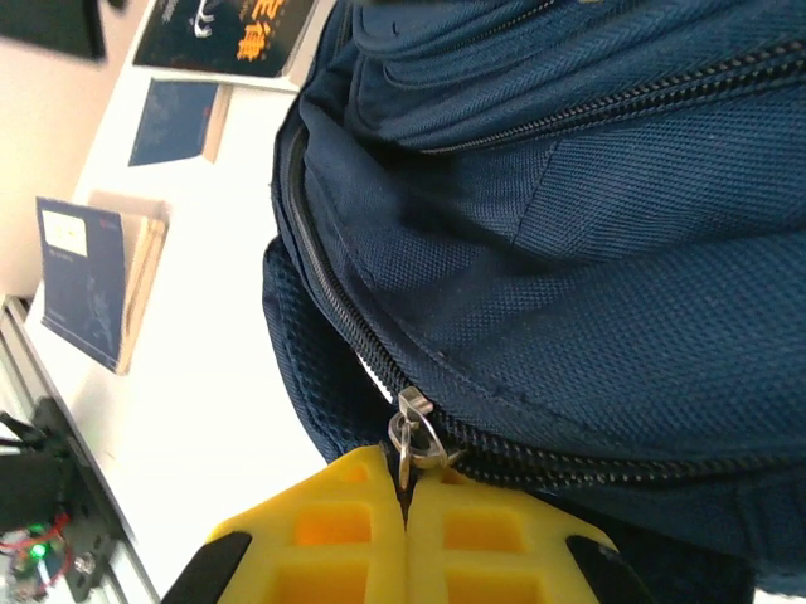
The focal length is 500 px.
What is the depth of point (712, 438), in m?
0.06
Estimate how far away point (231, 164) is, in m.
0.37
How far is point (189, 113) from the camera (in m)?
0.40
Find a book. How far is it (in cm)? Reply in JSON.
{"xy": [102, 246], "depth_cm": 41.7}
